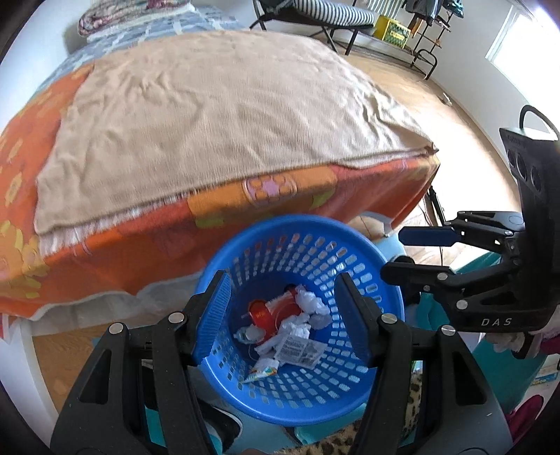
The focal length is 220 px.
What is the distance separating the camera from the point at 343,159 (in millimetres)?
250

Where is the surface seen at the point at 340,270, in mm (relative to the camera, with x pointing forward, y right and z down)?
(326, 94, 77)

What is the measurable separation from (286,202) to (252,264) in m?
0.14

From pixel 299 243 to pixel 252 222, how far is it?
0.09 meters

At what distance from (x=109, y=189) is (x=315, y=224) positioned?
9.46 inches

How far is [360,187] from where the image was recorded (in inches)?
11.15

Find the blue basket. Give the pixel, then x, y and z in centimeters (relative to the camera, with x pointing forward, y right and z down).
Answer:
[300,265], at (38.4, 3.6, 8.0)

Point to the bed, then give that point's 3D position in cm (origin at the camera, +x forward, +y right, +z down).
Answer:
[217, 118], at (22.8, -7.5, -12.2)

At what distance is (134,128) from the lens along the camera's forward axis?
198mm

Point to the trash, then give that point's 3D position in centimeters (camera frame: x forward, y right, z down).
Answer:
(287, 325), at (36.5, 1.2, 19.2)

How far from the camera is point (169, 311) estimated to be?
0.40 metres

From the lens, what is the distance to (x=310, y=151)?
24.0cm

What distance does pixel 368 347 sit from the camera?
62mm

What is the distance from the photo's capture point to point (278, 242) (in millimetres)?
296

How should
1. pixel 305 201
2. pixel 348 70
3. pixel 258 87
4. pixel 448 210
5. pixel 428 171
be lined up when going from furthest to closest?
1. pixel 448 210
2. pixel 348 70
3. pixel 428 171
4. pixel 258 87
5. pixel 305 201

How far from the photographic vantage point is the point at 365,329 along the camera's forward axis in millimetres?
69

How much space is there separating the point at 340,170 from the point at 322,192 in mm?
34

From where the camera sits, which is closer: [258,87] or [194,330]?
[194,330]

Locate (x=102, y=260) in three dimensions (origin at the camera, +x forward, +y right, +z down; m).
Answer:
(0.169, -0.190, 0.042)

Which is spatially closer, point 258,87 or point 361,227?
point 258,87
